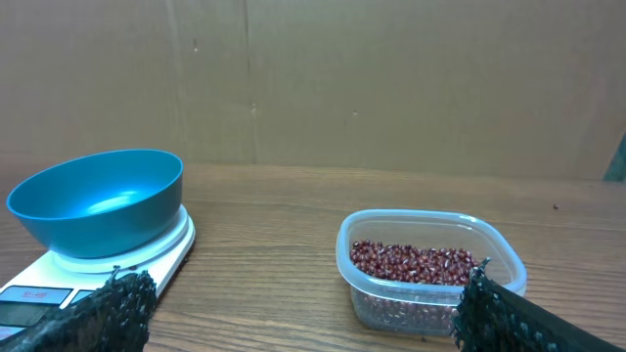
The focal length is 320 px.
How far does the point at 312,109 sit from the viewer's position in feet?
1.939

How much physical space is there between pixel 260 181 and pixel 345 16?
31.5 cm

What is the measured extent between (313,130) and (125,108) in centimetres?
38.0

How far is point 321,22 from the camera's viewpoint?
1.739 ft

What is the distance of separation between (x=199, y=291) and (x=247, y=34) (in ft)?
1.397

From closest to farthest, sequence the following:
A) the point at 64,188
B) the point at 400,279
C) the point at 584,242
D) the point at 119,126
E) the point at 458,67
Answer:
the point at 400,279
the point at 64,188
the point at 584,242
the point at 458,67
the point at 119,126

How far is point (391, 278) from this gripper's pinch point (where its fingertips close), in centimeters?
21.8

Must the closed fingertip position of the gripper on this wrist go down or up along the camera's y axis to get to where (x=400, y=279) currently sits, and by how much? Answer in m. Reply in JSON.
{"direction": "down", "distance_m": 0.060}

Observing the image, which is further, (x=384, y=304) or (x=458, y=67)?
(x=458, y=67)

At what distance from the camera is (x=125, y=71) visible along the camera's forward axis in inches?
23.72

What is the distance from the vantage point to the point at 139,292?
8.7 centimetres

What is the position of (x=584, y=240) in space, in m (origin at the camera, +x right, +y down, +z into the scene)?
(0.364, 0.087, 0.418)

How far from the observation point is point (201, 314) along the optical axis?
1.021ft

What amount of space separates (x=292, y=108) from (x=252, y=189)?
170mm

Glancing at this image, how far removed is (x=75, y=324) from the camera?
0.210 feet

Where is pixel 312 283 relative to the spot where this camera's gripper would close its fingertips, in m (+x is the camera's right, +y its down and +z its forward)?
(0.002, 0.085, 0.255)

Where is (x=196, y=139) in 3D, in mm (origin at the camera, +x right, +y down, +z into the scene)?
(-232, -71, 643)

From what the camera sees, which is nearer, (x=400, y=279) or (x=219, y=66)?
(x=400, y=279)

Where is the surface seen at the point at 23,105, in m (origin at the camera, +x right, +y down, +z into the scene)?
(-0.596, -0.144, 0.655)

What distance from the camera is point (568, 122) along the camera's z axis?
1.806ft

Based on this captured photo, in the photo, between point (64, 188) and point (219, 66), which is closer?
point (64, 188)

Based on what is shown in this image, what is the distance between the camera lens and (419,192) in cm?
53.9

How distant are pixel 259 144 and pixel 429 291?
45.9 cm

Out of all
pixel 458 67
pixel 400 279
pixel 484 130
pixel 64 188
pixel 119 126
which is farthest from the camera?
pixel 119 126

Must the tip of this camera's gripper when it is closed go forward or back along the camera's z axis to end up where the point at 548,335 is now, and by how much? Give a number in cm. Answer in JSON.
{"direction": "back", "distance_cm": 3.1}

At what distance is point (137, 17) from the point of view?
22.03 inches

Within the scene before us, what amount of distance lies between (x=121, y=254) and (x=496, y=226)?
0.475m
